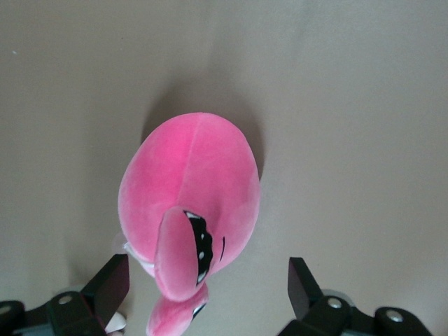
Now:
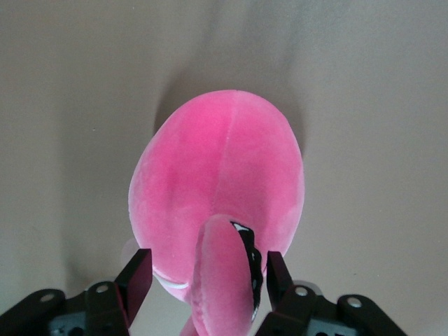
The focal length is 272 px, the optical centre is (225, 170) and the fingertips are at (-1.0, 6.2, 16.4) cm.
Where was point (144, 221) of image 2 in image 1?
[128, 216]
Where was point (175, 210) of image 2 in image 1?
[149, 206]
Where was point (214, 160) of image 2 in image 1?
[179, 168]
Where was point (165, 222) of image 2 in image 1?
[143, 216]
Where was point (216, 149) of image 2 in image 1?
[181, 160]
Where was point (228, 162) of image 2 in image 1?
[190, 169]
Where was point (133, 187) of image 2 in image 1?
[121, 191]
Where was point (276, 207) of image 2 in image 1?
[227, 203]
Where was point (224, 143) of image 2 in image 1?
[187, 155]
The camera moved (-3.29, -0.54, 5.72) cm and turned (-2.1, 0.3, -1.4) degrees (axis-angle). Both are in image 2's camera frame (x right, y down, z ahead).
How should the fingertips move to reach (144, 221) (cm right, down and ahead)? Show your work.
Same point in image 1: (128, 216)
Lens distortion: small
With the camera's turn undone = (128, 216) rotated by (2.1, -0.3, 1.4) degrees = (126, 203)
Shift in x = 126 - 144 = -18 px
Pixels from centre = 126 - 225 = -99 px
Depth = (focal length × move right - pixels from centre × move ahead) / shift = (272 × (-3.29) - (-99) × 5.72) / (-18) = (-894.88 - (-566.28)) / (-18) = -328.6 / (-18) = 18.3 cm
Right of the camera = (x - centre x) × depth / focal length = (144 - 225) × 18.3 / 272 = -5.4 cm
Down from the camera = (y - centre y) × depth / focal length = (221 - 170) × 18.3 / 272 = 3.4 cm
From the fingertips = (right, down, depth) - fingertips = (-5.4, 3.4, 18.3) - (-1.0, 6.2, 16.4) = (-4.4, -2.8, 1.9) cm
Between the fingers? no
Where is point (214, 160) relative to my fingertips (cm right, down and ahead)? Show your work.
Same point in image 1: (179, 168)
Lens distortion: small
With the camera's turn undone = (179, 168) rotated by (2.1, -0.3, 1.4) degrees = (178, 157)
Shift in x = 178 - 214 = -36 px
Pixels from centre = 178 - 225 = -47 px
Depth = (focal length × move right - pixels from centre × move ahead) / shift = (272 × (-3.29) - (-47) × 5.72) / (-36) = (-894.88 - (-268.84)) / (-36) = -626.04 / (-36) = 17.4 cm
Right of the camera = (x - centre x) × depth / focal length = (214 - 225) × 17.4 / 272 = -0.7 cm
Down from the camera = (y - centre y) × depth / focal length = (160 - 170) × 17.4 / 272 = -0.6 cm
From the fingertips = (right, down, depth) - fingertips = (-0.7, -0.6, 17.4) - (-1.0, 6.2, 16.4) = (0.3, -6.8, 1.0) cm
Between the fingers? no
